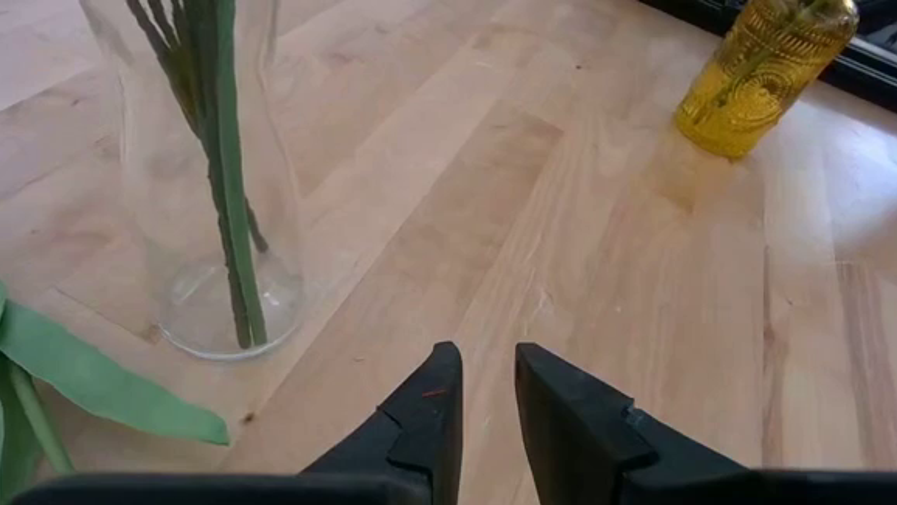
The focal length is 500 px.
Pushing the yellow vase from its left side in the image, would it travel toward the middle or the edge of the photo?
The edge.
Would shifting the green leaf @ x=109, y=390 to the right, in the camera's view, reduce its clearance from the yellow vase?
Yes.
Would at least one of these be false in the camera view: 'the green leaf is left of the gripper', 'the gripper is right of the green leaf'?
No.
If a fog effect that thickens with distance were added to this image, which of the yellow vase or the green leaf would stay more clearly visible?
The green leaf.
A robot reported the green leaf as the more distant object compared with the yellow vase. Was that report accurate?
No.
